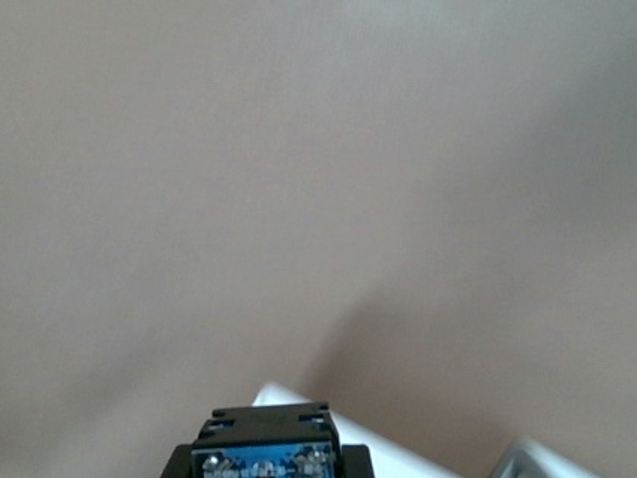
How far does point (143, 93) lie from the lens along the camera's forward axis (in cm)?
32.4

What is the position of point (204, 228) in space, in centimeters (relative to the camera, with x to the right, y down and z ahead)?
(-6.5, -0.6, 33.3)

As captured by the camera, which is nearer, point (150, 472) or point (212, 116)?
point (212, 116)

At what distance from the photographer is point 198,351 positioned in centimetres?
34.1

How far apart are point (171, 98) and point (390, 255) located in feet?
0.497

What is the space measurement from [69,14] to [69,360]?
19.8 cm

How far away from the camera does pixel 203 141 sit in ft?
1.074

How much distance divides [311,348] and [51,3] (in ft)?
0.790

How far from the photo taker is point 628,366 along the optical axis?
1.123 feet

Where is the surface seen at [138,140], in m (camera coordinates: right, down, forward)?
(-0.101, -0.055, 0.327)

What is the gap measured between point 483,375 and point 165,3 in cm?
27.8

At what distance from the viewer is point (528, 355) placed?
342mm

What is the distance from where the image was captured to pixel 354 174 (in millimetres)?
329

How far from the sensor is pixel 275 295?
33.8cm

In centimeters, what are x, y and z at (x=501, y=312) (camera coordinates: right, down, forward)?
(10.7, 4.3, 33.9)

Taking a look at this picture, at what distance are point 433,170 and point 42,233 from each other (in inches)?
8.95

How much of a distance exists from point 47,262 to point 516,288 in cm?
27.4

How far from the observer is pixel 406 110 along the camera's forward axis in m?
0.325

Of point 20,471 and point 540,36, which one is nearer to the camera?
point 540,36

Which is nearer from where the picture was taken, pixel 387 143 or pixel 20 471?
pixel 387 143

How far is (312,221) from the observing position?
0.332m
